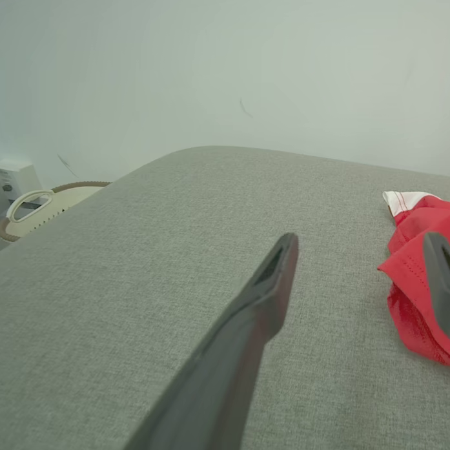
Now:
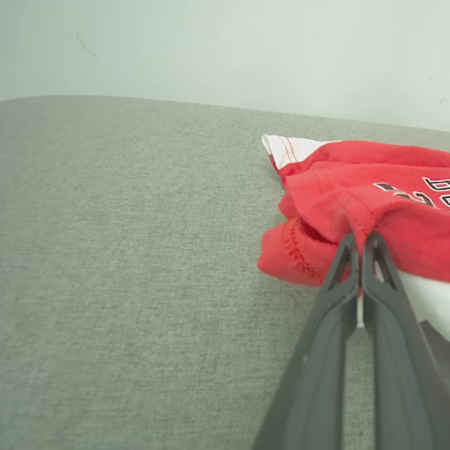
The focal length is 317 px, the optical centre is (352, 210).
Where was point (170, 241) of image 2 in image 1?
[328, 255]
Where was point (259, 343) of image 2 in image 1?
[392, 328]
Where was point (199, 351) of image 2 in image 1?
[354, 326]
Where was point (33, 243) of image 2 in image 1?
[246, 246]
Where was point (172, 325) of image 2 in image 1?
[336, 308]
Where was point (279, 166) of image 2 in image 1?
[394, 213]
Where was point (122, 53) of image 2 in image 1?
[269, 116]
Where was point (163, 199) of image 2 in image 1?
[320, 227]
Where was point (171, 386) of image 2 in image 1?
[339, 344]
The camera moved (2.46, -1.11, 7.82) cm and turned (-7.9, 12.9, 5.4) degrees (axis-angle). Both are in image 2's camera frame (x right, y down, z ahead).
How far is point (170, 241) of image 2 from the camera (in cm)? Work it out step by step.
Match in image 1: (328, 255)
Lens distortion: small
Without the rotation = (328, 255) rotated by (7.9, -12.9, -5.4) degrees = (257, 217)
Shift in x = 257 - 170 = 87 px
Pixels from centre = 257 - 352 = -95 px
Depth = (focal length × move right - pixels from centre × move ahead) / shift = (317 × 2.46 - (-95) × 7.82) / 87 = (779.82 - (-742.9)) / 87 = 1522.72 / 87 = 17.5 cm
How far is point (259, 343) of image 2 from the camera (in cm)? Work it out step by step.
Match in image 1: (392, 328)
Lens distortion: small
Without the rotation = (392, 328) rotated by (7.9, -12.9, -5.4) degrees = (329, 279)
Shift in x = 329 - 259 = 70 px
Pixels from centre = 329 - 352 = -23 px
Depth = (focal length × move right - pixels from centre × move ahead) / shift = (317 × 2.46 - (-23) × 7.82) / 70 = (779.82 - (-179.86)) / 70 = 959.68 / 70 = 13.7 cm
